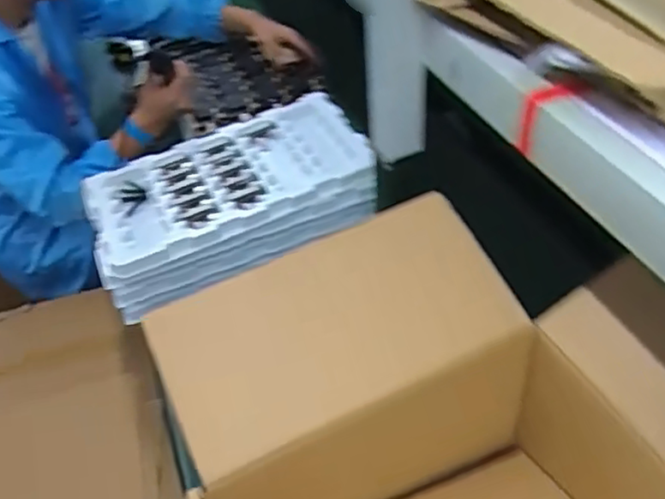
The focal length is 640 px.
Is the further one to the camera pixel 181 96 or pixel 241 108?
pixel 241 108

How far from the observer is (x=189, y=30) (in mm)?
1443

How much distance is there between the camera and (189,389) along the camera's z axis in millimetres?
645

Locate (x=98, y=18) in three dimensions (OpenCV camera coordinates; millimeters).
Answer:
(-537, -529, 1481)

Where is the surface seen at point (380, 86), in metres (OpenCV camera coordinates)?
(0.050, -0.169, 0.664)

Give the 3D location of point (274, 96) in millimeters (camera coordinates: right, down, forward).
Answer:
(-117, -309, 1302)

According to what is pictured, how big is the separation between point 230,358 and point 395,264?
189mm

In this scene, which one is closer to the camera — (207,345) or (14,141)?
(207,345)

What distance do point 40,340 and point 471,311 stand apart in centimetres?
94.3

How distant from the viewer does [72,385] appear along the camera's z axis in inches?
45.37

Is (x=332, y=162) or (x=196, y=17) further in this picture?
(x=196, y=17)

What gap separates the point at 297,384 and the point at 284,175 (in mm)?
421

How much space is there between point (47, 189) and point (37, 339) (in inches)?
11.56

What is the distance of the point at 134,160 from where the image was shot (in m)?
1.078

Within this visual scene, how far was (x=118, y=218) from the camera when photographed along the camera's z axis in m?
1.004

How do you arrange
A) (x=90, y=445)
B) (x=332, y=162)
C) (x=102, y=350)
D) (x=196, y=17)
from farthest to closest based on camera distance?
1. (x=196, y=17)
2. (x=102, y=350)
3. (x=90, y=445)
4. (x=332, y=162)

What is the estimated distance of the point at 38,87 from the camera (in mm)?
1320

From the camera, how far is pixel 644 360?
518mm

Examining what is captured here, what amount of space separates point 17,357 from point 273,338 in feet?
2.717

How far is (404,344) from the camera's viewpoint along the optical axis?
2.177 feet

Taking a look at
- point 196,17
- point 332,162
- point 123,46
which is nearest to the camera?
point 332,162

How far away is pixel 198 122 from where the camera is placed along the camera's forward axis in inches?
51.49

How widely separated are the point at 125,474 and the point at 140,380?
0.500ft
